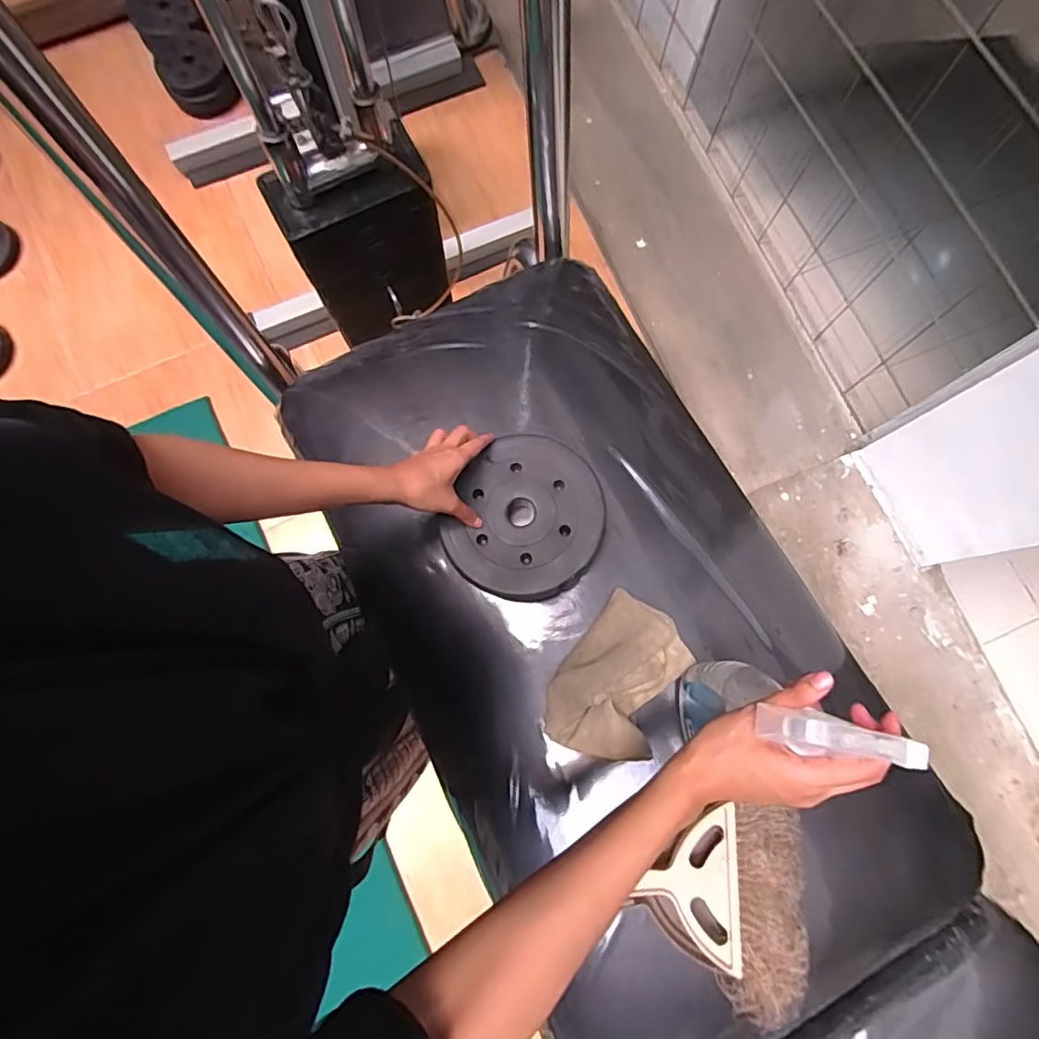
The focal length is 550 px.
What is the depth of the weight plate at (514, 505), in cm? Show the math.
Edge pixels: (521, 434), (522, 602)
Actual size ≈ 17.3 cm
Apparent size = √((522 − 521)² + (602 − 434)²) = 168 px
Distance from the camera = focal length × actual size ÷ apparent size = 550 × 17.3 ÷ 168 = 56.6 cm
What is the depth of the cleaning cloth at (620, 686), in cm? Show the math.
Edge pixels: (653, 607), (582, 755)
Actual size ≈ 15.5 cm
Apparent size = √((653 − 582)² + (755 − 607)²) = 164 px
Distance from the camera = focal length × actual size ÷ apparent size = 550 × 15.5 ÷ 164 = 52.0 cm
